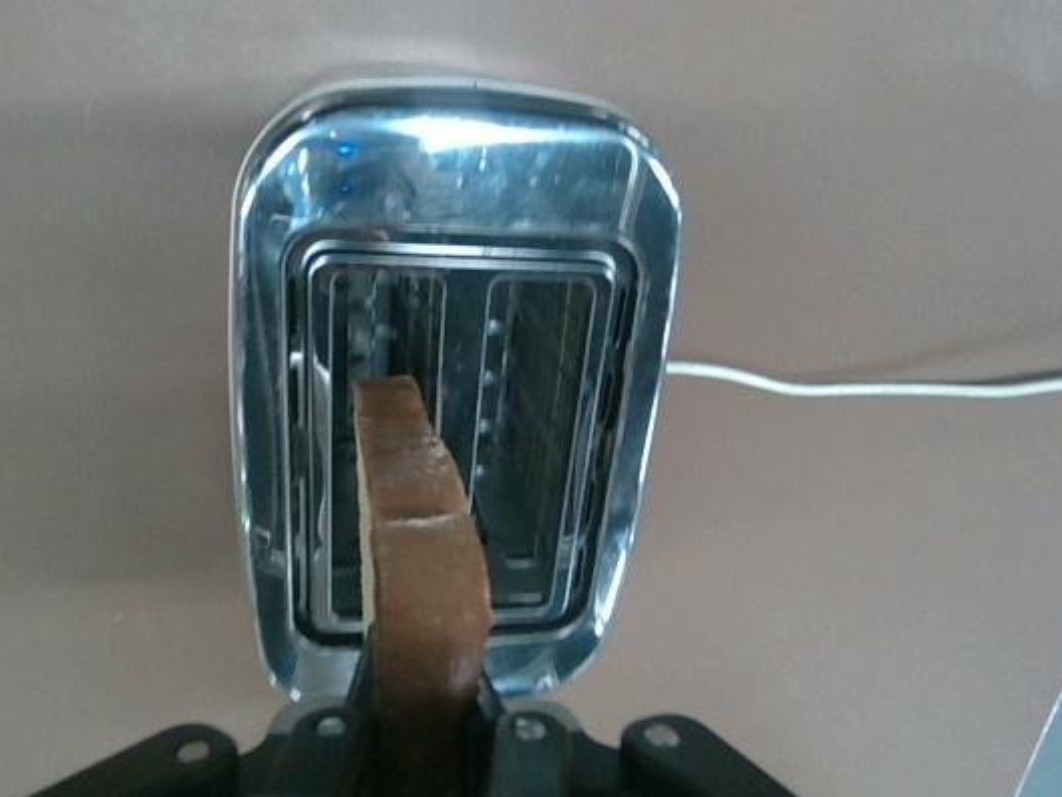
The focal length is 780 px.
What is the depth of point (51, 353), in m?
0.423
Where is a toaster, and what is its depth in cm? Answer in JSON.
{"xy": [461, 234], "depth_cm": 25.1}
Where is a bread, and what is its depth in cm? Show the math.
Pixel: (425, 580)
Opposite edges: (367, 624), (491, 616)
Apparent size = sqrt((491 - 367)**2 + (624 - 616)**2) = 124 px
Real size ~ 2.0 cm
Depth = focal length * real size / apparent size = 780 * 2.0 / 124 = 12.6 cm
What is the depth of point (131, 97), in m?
0.382
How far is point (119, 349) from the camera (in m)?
0.429
